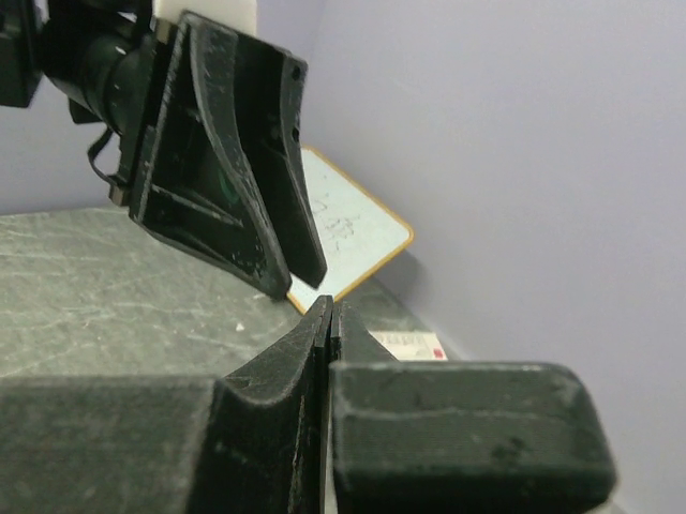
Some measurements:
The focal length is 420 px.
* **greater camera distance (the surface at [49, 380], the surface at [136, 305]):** the surface at [136, 305]
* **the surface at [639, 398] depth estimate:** 506 mm
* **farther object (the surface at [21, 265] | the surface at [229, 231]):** the surface at [21, 265]
